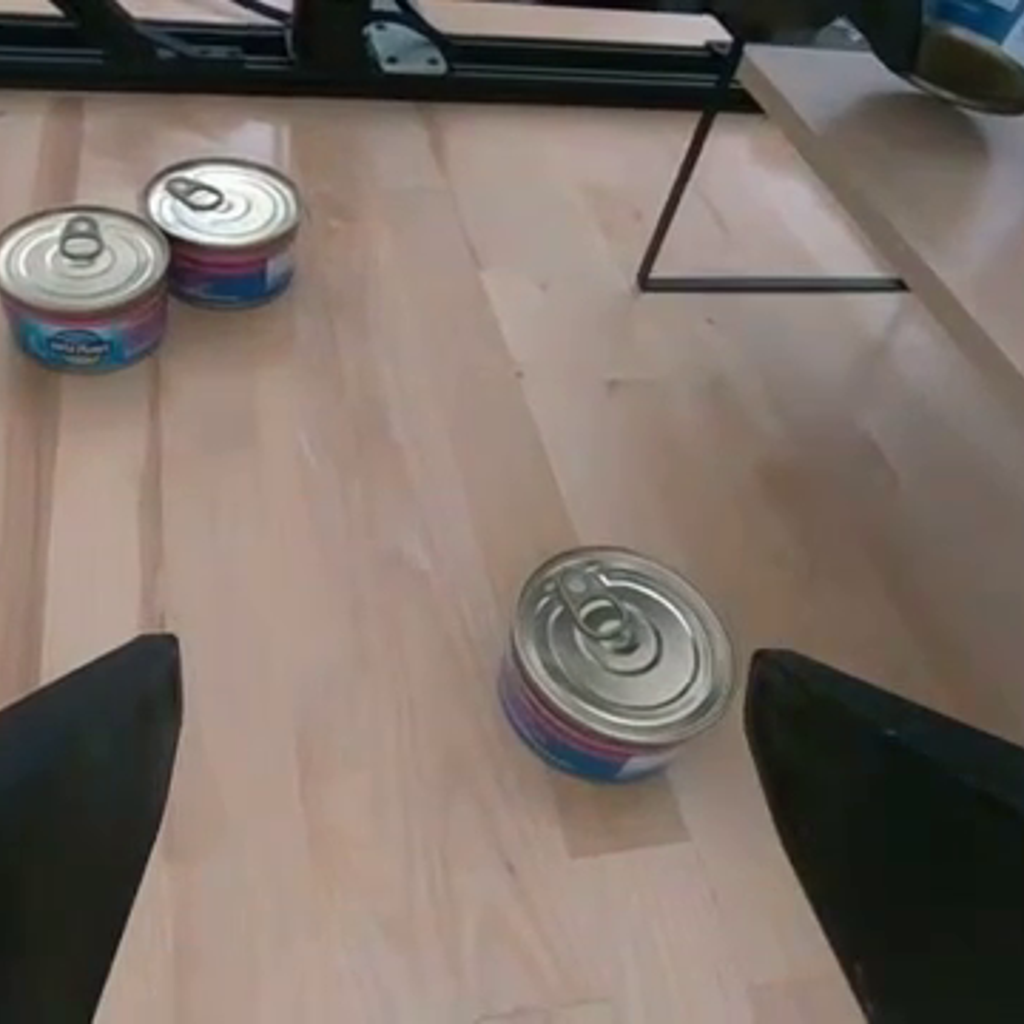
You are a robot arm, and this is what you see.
Question: What would you say the width of the can @ column 615, row 672 is? A rough figure will do.
Answer: 9 centimetres

Question: how far away is the can @ column 615, row 672 from the camera in this shot
A rough figure will do.
Answer: 34 centimetres

Question: Tell me the distance between the camera and the tin lid @ column 78, row 257. A rough figure will do.
Answer: 45 centimetres

